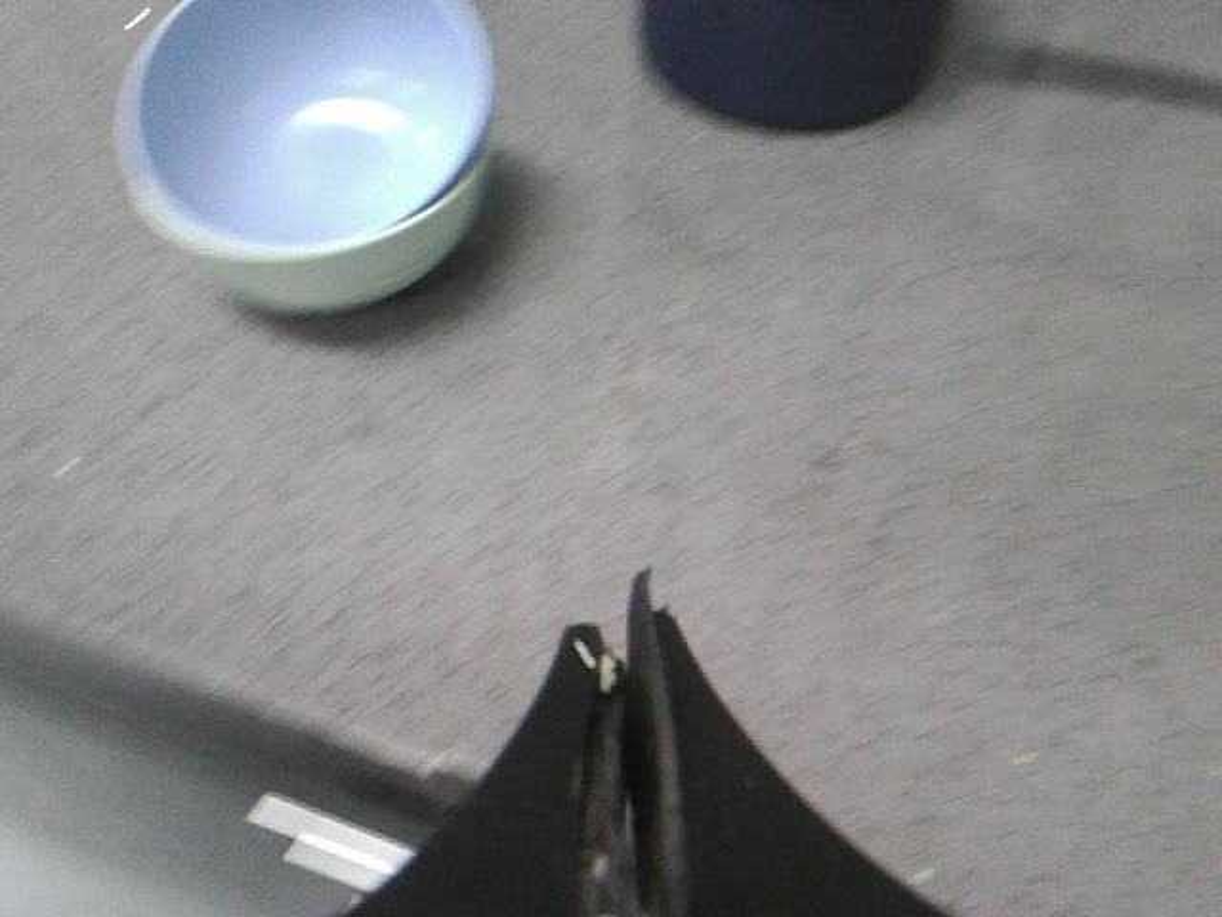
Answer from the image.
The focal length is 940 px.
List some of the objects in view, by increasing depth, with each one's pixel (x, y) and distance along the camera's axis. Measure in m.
- light green bowl: [375, 266]; 0.349 m
- light blue bowl: [264, 128]; 0.400 m
- dark navy container: [781, 63]; 0.429 m

